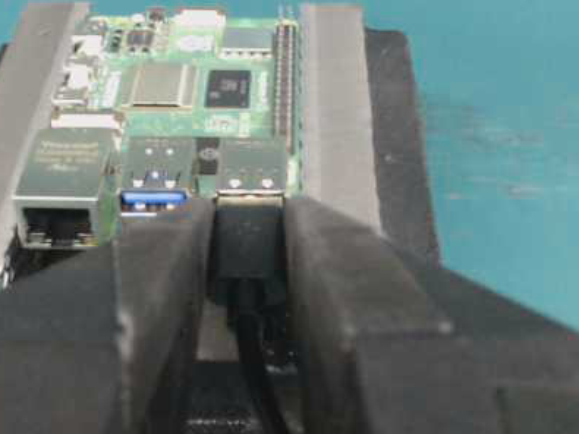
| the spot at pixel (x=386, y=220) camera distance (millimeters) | 202 |
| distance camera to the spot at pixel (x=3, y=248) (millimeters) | 185 |
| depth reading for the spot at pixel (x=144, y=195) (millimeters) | 176 |
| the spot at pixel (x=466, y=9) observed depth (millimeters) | 358 |
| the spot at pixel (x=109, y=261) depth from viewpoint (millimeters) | 109 |
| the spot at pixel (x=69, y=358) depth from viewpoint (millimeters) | 79 |
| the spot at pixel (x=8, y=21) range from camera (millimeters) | 350 |
